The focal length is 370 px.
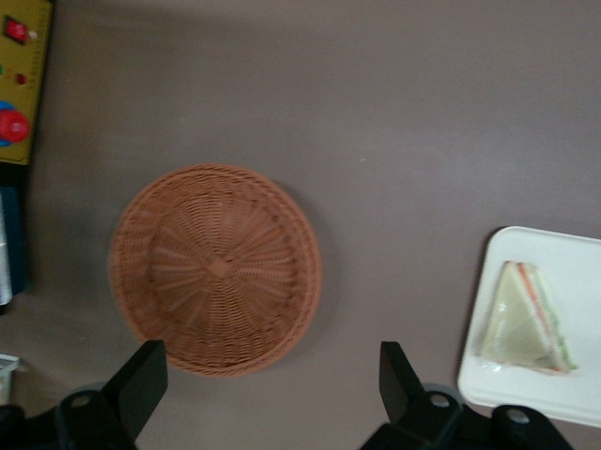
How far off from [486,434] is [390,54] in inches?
19.93

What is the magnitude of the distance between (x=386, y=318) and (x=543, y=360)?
229mm

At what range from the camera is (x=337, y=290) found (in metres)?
0.537

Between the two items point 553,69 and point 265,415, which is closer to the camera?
point 553,69

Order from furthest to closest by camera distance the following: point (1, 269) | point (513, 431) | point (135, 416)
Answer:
1. point (1, 269)
2. point (135, 416)
3. point (513, 431)

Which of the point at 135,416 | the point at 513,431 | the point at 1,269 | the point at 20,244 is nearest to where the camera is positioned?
the point at 513,431

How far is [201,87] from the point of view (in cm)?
52.4

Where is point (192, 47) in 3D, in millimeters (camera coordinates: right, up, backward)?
(-158, 262, -519)

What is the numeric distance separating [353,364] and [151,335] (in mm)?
299

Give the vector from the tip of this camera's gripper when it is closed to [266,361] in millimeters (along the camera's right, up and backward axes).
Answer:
(-38, -128, -334)

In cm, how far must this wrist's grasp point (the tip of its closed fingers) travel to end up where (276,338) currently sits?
36.2

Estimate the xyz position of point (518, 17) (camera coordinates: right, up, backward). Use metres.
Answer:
(0.289, 0.285, -0.485)

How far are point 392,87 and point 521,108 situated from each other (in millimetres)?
178

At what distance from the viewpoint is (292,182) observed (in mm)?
526

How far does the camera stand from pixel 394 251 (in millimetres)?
525

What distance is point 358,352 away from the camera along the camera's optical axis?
0.543 metres

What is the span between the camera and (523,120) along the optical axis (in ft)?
1.626

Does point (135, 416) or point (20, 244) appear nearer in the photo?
point (135, 416)

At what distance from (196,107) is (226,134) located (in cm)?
5.9

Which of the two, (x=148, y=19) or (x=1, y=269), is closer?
(x=1, y=269)

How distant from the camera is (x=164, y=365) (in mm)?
151

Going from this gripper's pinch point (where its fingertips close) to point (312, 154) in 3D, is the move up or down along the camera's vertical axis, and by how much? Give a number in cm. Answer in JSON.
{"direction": "up", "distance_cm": 16.1}

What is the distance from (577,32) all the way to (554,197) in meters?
0.218

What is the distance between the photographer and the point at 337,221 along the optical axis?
1.729 feet

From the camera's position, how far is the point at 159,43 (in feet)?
1.714

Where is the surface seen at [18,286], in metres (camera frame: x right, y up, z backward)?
(-0.400, -0.080, -0.509)

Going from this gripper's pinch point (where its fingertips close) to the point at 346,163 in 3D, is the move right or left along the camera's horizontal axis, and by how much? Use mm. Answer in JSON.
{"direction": "right", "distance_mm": 73}
